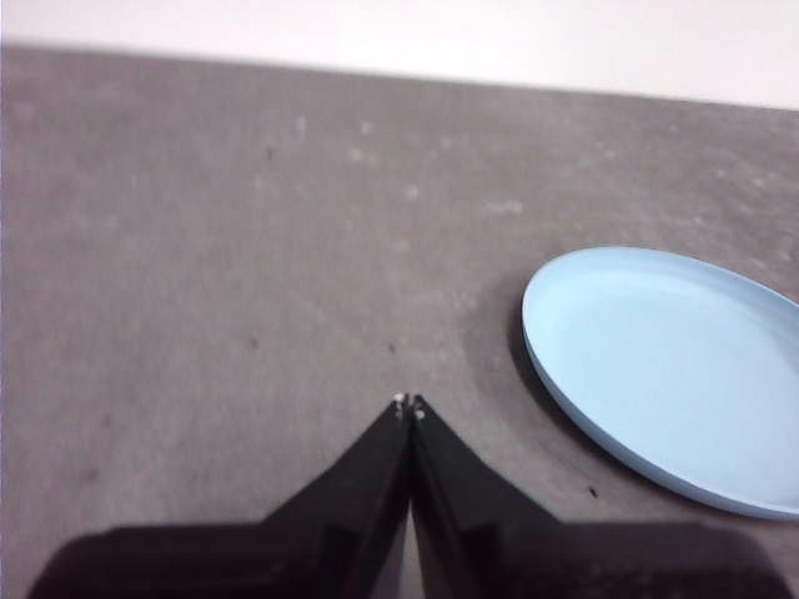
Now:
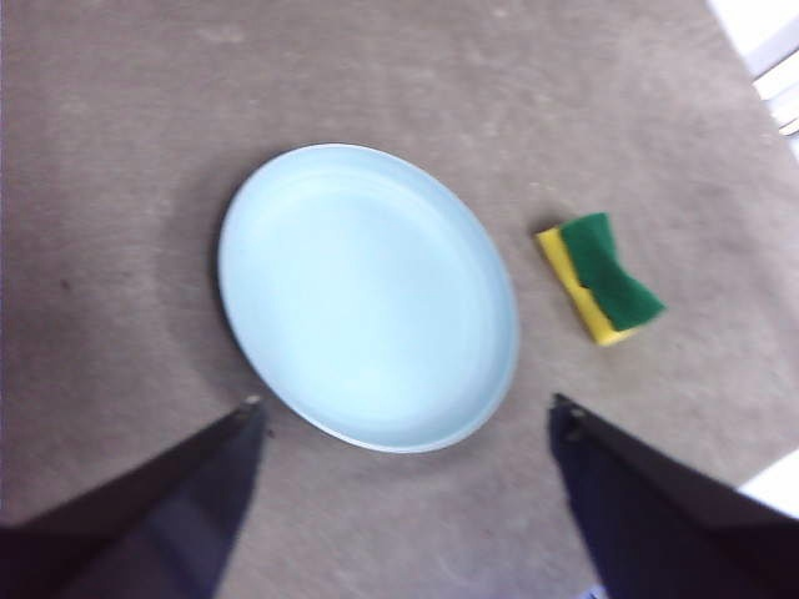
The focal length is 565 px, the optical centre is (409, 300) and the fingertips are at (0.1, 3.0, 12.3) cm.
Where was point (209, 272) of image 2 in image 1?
[510, 346]
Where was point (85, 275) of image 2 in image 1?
[407, 341]
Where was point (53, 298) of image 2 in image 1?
[382, 355]
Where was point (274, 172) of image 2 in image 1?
[561, 268]
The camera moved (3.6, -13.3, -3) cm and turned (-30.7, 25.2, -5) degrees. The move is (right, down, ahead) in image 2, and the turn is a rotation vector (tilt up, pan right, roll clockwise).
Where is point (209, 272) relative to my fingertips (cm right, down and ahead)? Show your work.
Match in image 1: (510, 346)
Lens distortion: small
With the camera's turn undone = (510, 346) rotated by (30.7, -25.2, 5) degrees = (258, 14)
Parallax in y = 14 - 272 = -258 px
Pixels from centre = 14 - 300 = -286 px
Depth = (focal length * move down - pixels from centre * move ahead) / parallax = (565 * (-13.3) - (-286) * (-3)) / (-258) = (-7514.5 - 858) / (-258) = -8372.5 / (-258) = 32.5 cm
Right of the camera = (x - centre x) * depth / focal length = (209 - 409) * 32.5 / 565 = -11.5 cm
Down from the camera = (y - centre y) * depth / focal length = (272 - 300) * 32.5 / 565 = -1.6 cm
Offset = (right, down, depth) - fingertips = (-11.5, -1.6, 32.5) - (0.1, 3.0, 12.3) = (-11.6, -4.6, 20.2) cm
Between the fingers? no
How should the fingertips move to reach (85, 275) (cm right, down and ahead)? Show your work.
Match in image 1: (407, 341)
Lens distortion: small
With the camera's turn undone = (407, 341) rotated by (30.7, -25.2, 5) degrees = (128, -16)
Parallax in y = -16 - 275 = -291 px
Pixels from centre = -16 - 300 = -316 px
Depth = (focal length * move down - pixels from centre * move ahead) / parallax = (565 * (-13.3) - (-316) * (-3)) / (-291) = (-7514.5 - 948) / (-291) = -8462.5 / (-291) = 29.1 cm
Right of the camera: about -16.5 cm
Down from the camera: about -1.3 cm
Offset = (right, down, depth) - fingertips = (-16.5, -1.3, 29.1) - (0.1, 3.0, 12.3) = (-16.6, -4.3, 16.8) cm
Between the fingers? no
